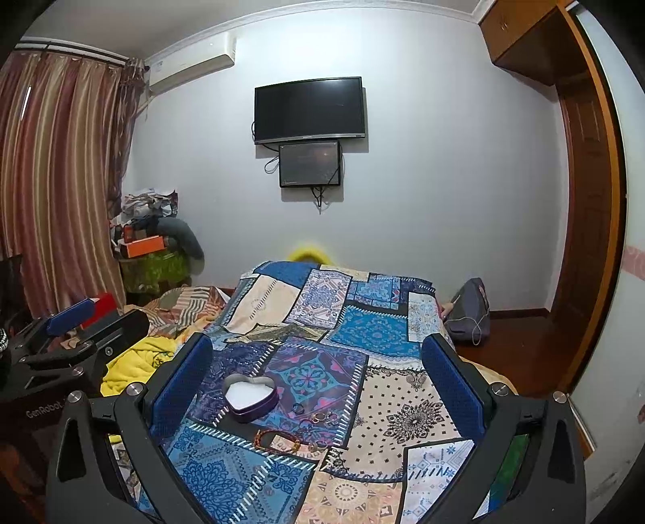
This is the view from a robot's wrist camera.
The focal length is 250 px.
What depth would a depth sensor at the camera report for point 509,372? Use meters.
approx. 1.03 meters

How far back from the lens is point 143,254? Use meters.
approx. 1.42 meters

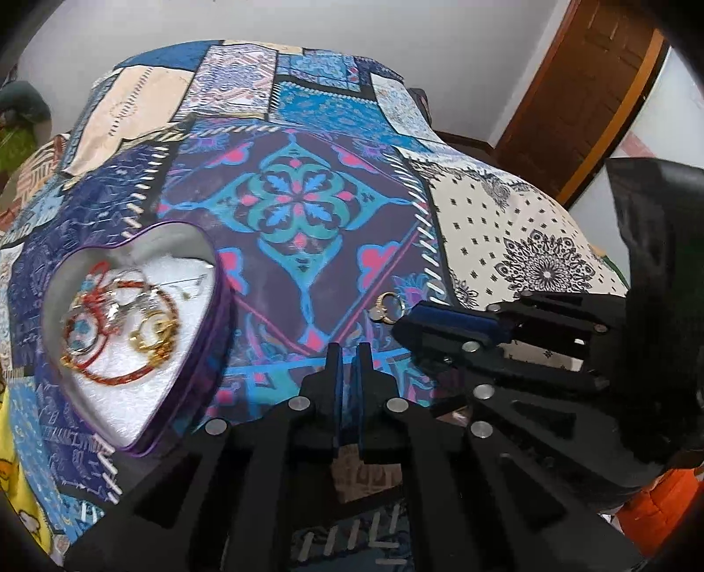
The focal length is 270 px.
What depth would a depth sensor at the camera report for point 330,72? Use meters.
approx. 0.46 meters

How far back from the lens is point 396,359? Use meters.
approx. 0.14 meters

